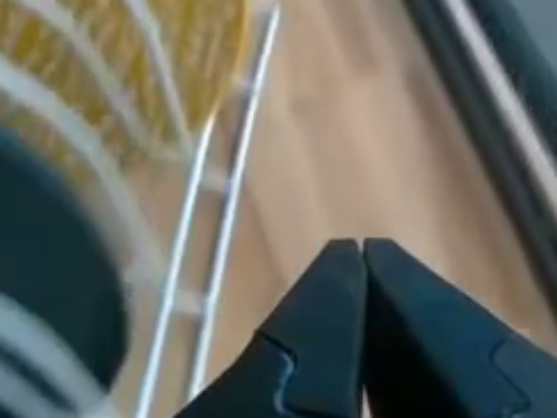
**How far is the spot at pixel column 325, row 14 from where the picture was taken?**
476 millimetres

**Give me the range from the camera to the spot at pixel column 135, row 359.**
354 millimetres

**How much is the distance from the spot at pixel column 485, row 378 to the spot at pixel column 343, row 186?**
345 millimetres

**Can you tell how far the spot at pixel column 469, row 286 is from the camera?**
383 millimetres

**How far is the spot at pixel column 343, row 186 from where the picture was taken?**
410 millimetres

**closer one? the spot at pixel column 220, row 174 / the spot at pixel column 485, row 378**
the spot at pixel column 485, row 378

